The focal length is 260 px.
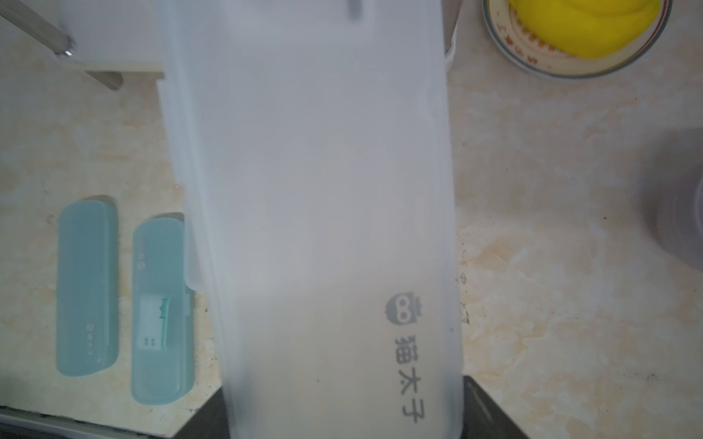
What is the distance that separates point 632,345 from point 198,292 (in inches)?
19.83

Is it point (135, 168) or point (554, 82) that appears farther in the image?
point (135, 168)

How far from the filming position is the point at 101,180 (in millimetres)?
374

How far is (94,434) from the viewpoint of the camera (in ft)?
1.048

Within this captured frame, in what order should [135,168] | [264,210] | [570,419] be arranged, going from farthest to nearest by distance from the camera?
[135,168], [570,419], [264,210]

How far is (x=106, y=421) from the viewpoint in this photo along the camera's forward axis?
0.325 m

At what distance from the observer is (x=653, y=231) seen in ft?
0.943

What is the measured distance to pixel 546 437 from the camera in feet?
0.892

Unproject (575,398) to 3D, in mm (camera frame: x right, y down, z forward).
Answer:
(240, 179, 274)

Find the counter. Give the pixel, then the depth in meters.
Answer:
[544,227], 0.300 meters

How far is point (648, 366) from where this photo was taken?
0.887ft

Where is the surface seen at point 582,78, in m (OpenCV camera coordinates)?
(0.259, -0.146, 0.300)

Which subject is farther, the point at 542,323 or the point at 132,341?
the point at 132,341

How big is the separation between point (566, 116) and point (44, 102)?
0.734 meters

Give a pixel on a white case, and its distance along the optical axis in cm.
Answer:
(310,186), 7.0 cm

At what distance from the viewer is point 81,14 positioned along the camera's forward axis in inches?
13.17

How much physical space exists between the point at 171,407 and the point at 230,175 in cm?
39.5

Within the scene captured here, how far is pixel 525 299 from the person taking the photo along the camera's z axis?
292mm

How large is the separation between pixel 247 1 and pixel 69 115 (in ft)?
1.732
